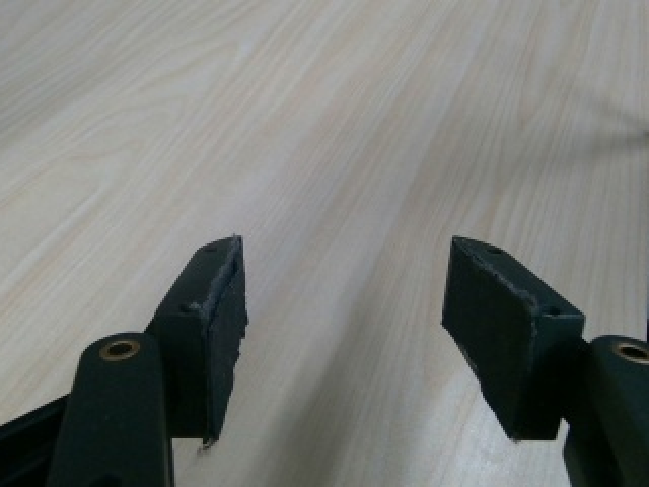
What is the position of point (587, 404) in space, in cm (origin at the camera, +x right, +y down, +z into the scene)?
(4.2, 2.6, 7.1)

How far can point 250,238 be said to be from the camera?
0.595ft

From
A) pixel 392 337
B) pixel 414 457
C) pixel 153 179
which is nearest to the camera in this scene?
pixel 414 457

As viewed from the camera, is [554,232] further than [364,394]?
Yes

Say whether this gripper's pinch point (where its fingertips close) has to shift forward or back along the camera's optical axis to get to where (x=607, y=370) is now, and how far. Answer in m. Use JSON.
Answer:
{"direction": "back", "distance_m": 0.049}

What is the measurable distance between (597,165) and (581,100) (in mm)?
52

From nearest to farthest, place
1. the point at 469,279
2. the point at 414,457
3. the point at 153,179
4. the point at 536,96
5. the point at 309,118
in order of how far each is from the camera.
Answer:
the point at 469,279
the point at 414,457
the point at 153,179
the point at 309,118
the point at 536,96

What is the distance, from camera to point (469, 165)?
0.216 metres

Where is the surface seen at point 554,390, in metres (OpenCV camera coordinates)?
(0.039, 0.025, 0.075)

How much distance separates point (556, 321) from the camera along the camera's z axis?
0.236 feet

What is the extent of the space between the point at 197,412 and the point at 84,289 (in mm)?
113

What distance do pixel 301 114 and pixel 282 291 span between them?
10.3 cm

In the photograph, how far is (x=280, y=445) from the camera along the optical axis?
0.138 metres

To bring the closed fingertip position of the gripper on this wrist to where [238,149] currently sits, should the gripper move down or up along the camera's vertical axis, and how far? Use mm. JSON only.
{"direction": "up", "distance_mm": 53}

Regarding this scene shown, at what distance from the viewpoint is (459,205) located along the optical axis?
200 millimetres

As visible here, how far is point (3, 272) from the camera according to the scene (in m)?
0.163

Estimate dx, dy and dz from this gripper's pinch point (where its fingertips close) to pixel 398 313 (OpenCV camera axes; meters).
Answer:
(0.022, 0.019, 0.054)

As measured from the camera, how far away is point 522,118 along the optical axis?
0.239 metres

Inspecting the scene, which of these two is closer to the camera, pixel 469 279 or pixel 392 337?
pixel 469 279

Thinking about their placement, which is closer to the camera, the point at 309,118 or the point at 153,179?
the point at 153,179

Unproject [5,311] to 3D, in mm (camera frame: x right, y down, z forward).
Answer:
(-116, 25, 154)

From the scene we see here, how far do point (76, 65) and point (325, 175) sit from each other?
0.511 feet

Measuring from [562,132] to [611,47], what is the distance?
103 millimetres

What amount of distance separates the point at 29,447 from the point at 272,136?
176mm

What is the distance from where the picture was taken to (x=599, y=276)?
18.5cm

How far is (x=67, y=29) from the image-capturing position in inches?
10.04

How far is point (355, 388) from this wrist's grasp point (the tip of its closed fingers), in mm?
56
